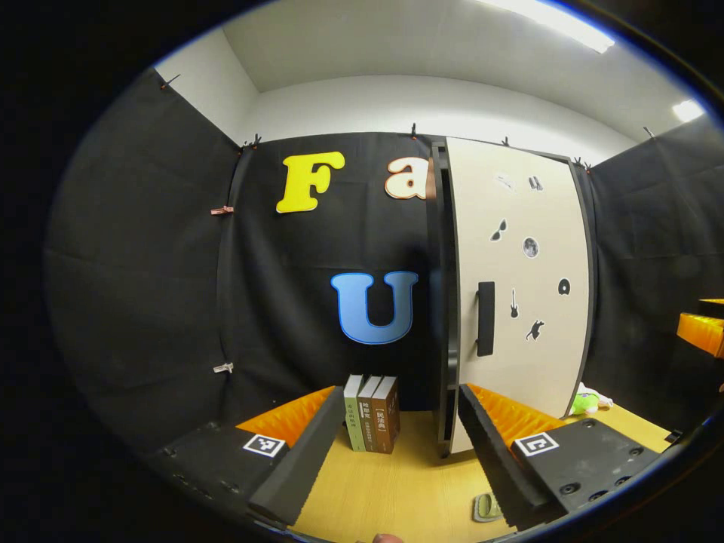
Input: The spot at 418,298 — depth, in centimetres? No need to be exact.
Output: Seen from the camera, the spot at 418,298 lies at a depth of 88 centimetres.
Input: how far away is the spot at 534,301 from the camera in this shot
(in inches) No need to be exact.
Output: Measured from the camera, the spot at 534,301 is 15 inches away.
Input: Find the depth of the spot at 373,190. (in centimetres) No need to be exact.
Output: Relative to the camera, the spot at 373,190 sits at a depth of 93 centimetres.
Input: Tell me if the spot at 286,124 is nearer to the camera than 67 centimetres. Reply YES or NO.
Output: NO.
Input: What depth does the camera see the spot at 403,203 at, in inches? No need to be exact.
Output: The spot at 403,203 has a depth from the camera of 36 inches.
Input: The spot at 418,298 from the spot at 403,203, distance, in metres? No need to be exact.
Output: From the spot at 418,298 to the spot at 403,203 it is 0.43 metres.
